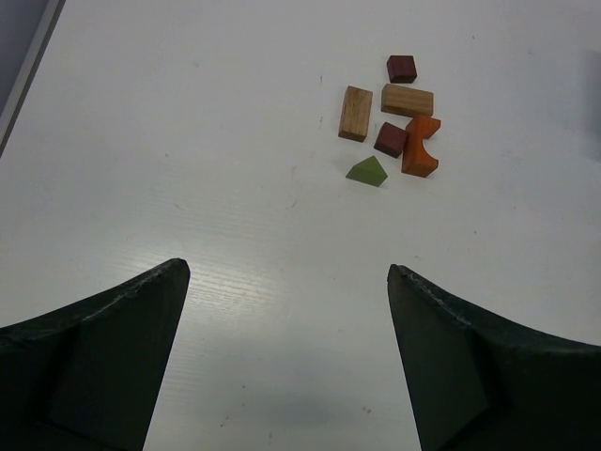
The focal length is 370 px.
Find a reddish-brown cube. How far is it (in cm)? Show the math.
Location: (391, 140)
Edge pixels: (385, 152), (397, 127)
Span in the image = √((397 - 385)² + (152 - 127)²) = 28 px
Real span ≈ 3.2 cm
Distance from the camera = focal length × real span / span in the image = 370 × 3.2 / 28 = 42.3 cm
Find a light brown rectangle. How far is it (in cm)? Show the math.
Location: (358, 99)
Edge pixels: (342, 111), (369, 116)
Span in the image = √((369 - 342)² + (116 - 111)²) = 27 px
Real span ≈ 3.2 cm
Distance from the camera = focal length × real span / span in the image = 370 × 3.2 / 27 = 43.9 cm
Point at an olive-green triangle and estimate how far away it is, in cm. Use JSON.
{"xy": [368, 171], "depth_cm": 37.7}
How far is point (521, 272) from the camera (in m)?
0.407
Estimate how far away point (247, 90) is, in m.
0.410
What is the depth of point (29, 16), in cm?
40.8
